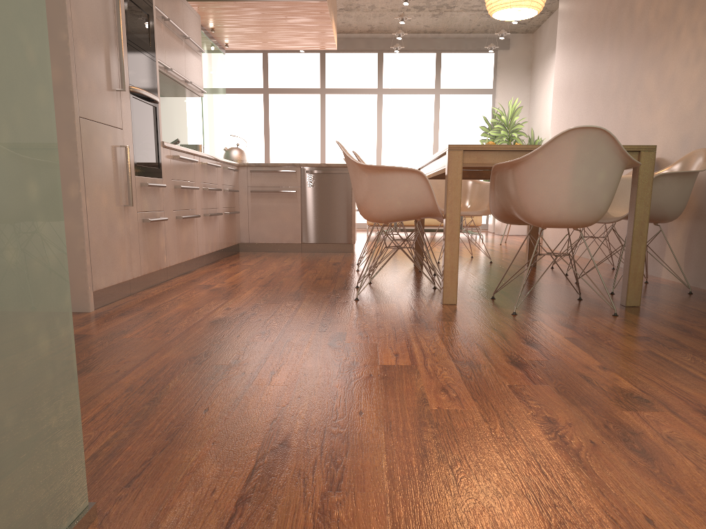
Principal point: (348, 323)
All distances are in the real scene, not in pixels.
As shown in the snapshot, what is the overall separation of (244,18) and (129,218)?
4827mm

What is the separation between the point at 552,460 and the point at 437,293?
93.1 inches

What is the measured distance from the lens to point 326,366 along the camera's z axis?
2.00m

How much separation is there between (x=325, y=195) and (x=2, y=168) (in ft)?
18.2

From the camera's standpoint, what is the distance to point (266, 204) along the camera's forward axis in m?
6.24

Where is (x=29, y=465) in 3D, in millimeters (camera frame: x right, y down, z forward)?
(-444, 197, 845)

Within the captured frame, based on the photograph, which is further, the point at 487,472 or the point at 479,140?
the point at 479,140

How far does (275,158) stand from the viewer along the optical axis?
36.5 ft

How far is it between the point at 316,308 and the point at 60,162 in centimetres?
136

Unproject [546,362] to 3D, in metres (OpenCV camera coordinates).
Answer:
(0.67, 0.13, 2.06)

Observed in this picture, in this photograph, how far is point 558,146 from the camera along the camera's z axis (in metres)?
2.71

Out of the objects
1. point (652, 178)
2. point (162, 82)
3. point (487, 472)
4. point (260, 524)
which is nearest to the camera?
point (260, 524)

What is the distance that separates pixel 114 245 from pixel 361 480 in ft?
8.05

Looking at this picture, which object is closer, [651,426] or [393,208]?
[651,426]

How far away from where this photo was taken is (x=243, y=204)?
6244 millimetres

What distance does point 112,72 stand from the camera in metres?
3.13

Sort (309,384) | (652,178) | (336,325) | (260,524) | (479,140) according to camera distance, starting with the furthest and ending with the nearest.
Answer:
(479,140)
(652,178)
(336,325)
(309,384)
(260,524)

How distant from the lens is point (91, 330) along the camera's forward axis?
251 centimetres

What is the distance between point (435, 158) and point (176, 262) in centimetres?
189

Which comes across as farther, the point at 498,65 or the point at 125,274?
the point at 498,65

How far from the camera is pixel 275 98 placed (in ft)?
35.8

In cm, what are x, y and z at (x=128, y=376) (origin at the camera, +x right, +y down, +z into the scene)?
(-68, 16, 187)

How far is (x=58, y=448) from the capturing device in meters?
0.93
